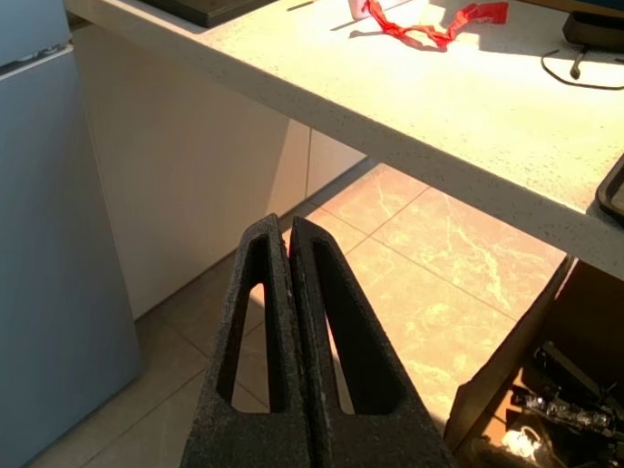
Question: Would the tiled floor @ x=435, y=243 be farther from the viewpoint than the point at x=19, y=131? (yes/no)
Answer: yes

Question: Camera distance of the point at x=162, y=130?
Answer: roughly 109.3 cm

